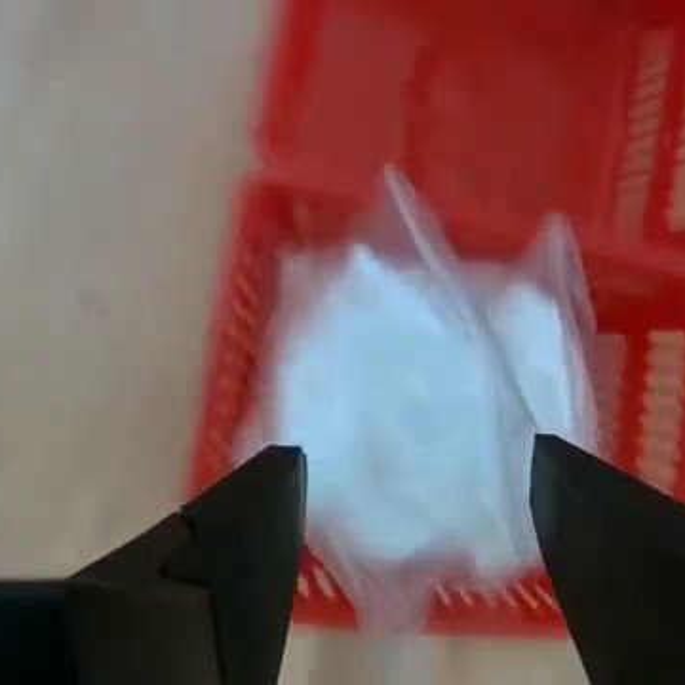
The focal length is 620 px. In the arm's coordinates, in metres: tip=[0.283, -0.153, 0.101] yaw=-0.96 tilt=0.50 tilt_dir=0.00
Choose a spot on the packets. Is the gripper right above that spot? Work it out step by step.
Packets: pixel (410, 398)
Where the gripper would land: (345, 434)
Offset right in the image ≈ 0.016 m
Offset up in the image ≈ 0.009 m
Image right, in the arm's axes = (cos(yaw), sin(yaw)) = (cos(-0.96), sin(-0.96)) = (0.574, -0.819)
Image up, in the arm's axes = (-sin(yaw), cos(yaw)) = (0.819, 0.574)
Move = offset right × image right + offset up × image up = 0.016 × (0.574, -0.819) + 0.009 × (0.819, 0.574) = (0.017, -0.008) m
New position = tip + move = (0.283, -0.153) + (0.017, -0.008) = (0.300, -0.161) m
Distance to move = √(0.017² + (-0.008)²) = 0.019 m
Lined up (within 0.02 m)? 0.019 < 0.02, so yes
